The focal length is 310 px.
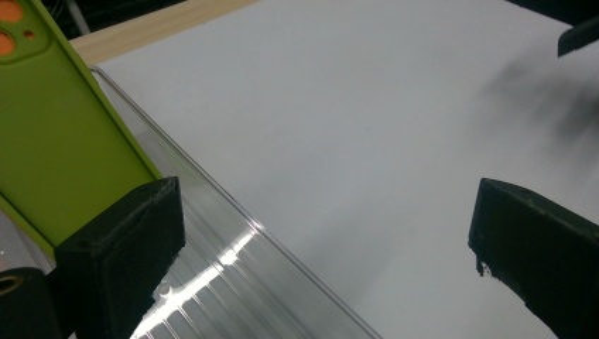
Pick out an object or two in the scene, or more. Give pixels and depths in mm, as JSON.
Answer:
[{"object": "phone", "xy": [57, 134], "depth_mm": 178}]

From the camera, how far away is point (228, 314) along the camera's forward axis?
0.184 meters

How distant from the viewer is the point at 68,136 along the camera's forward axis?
0.182 meters

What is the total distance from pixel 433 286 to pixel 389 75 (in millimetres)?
224

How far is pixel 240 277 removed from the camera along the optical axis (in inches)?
7.78

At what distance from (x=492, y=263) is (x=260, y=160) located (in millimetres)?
195

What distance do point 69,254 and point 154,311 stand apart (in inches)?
5.99

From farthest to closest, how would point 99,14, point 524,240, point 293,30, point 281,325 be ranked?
point 99,14 > point 293,30 > point 281,325 > point 524,240

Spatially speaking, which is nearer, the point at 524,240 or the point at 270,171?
the point at 524,240

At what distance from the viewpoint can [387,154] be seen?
269 millimetres

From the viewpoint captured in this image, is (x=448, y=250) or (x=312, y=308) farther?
(x=448, y=250)

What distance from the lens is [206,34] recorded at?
1.166 ft

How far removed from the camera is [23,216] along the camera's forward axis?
0.170 m

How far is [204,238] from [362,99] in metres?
0.201

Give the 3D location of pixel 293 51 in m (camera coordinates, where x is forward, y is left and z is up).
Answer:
(0.349, 0.007, 0.135)

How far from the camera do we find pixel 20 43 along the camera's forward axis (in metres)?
0.164

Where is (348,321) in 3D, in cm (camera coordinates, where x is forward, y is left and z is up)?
(18.8, -3.0, -9.3)

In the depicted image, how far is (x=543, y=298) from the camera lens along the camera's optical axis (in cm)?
6.9
